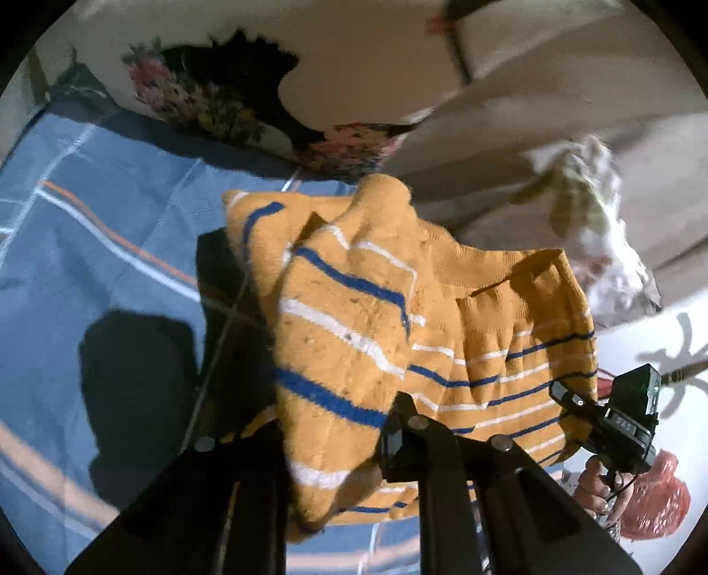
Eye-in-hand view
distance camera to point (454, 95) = 5.6in
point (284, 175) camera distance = 9.2in
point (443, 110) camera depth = 8.5in
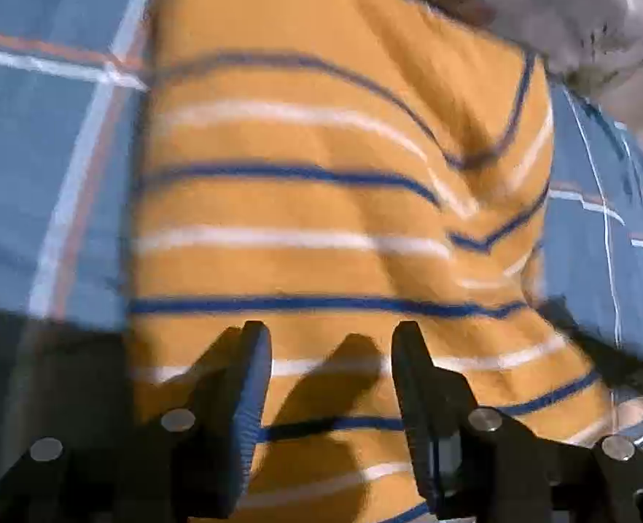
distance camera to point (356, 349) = 6.1in
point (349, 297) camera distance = 6.3in
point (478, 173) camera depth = 8.1in
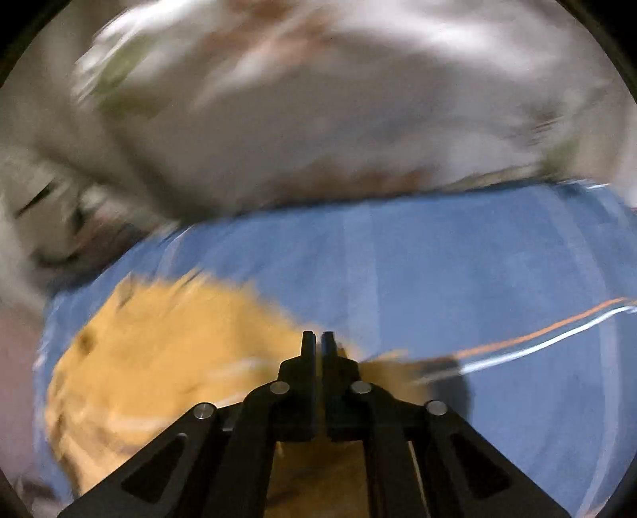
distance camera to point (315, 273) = 8.0in
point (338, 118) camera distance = 5.1in
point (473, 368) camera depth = 5.1in
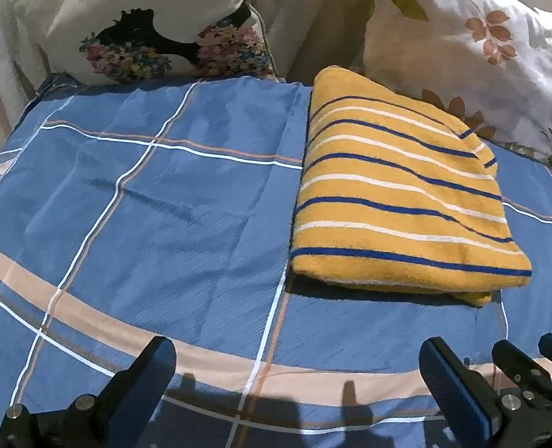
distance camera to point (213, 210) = 10.0in
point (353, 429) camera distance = 6.0in
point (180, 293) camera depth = 8.2in
